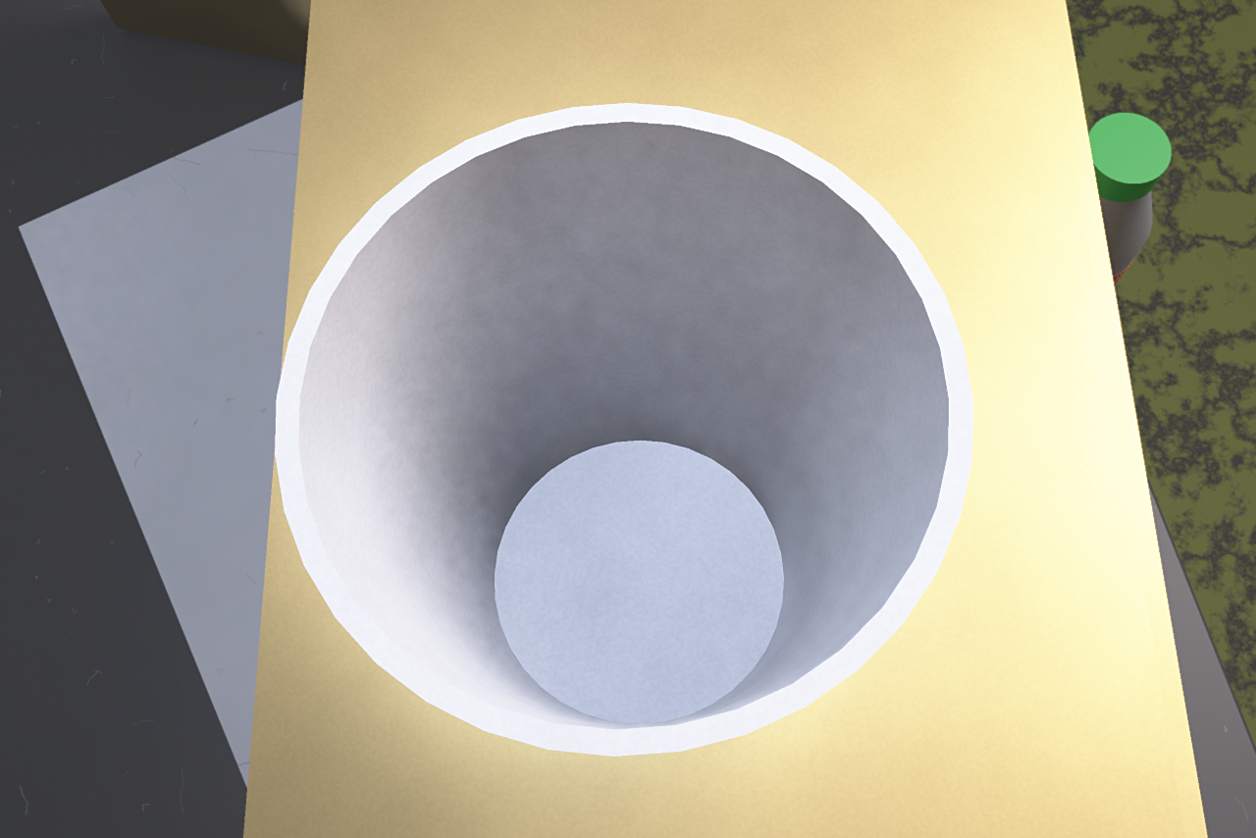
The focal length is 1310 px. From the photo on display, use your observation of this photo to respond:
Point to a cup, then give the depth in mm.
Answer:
(624,429), 258 mm

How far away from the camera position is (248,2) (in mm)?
637

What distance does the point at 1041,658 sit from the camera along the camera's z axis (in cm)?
24.9

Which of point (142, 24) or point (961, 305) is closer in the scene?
point (961, 305)

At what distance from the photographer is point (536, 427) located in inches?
9.63

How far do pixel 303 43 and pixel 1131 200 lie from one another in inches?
16.00

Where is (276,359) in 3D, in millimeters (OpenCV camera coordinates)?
(-167, -28, 620)

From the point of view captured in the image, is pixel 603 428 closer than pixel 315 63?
Yes

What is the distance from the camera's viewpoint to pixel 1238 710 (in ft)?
1.807

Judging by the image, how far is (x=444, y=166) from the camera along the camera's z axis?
0.179 m

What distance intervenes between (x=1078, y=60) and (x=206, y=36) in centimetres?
130.3

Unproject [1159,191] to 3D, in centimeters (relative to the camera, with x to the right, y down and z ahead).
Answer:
(65.1, -27.8, 160.3)

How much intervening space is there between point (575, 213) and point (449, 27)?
0.418 feet

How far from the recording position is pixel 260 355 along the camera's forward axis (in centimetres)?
62.1

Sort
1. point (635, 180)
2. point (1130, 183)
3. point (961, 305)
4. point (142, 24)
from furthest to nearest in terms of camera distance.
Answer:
point (142, 24), point (1130, 183), point (961, 305), point (635, 180)

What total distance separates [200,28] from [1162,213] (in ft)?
4.160

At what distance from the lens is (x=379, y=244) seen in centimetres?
17.8

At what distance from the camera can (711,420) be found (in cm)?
24.8
